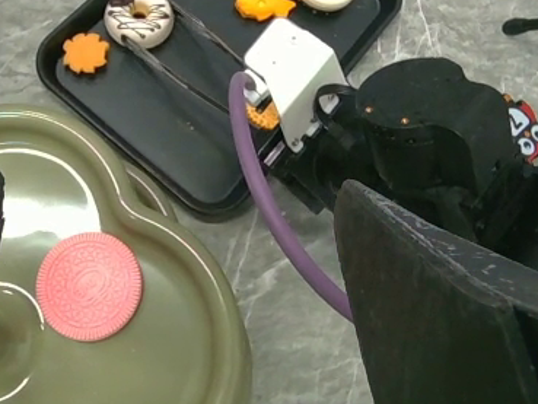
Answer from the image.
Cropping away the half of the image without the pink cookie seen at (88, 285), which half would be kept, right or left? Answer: Left
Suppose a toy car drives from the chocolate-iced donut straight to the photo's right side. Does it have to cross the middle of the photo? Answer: Yes
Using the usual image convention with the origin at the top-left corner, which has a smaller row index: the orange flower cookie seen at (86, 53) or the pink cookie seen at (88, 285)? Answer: The orange flower cookie
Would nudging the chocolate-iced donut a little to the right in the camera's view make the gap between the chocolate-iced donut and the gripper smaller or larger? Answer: Smaller
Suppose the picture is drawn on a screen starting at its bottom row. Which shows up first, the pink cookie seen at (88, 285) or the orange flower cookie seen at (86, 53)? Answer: The pink cookie
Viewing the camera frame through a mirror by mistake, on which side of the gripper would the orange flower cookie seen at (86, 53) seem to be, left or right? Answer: Right
